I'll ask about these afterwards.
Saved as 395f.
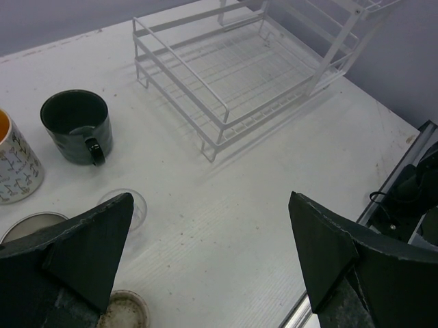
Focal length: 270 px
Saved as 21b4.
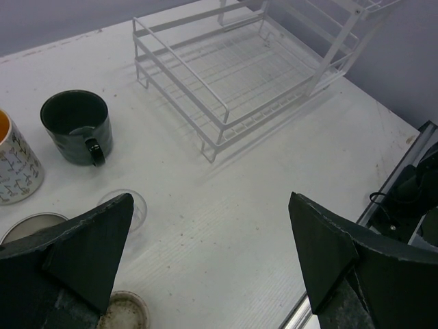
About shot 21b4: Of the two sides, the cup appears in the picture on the left.
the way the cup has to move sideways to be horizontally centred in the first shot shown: right.
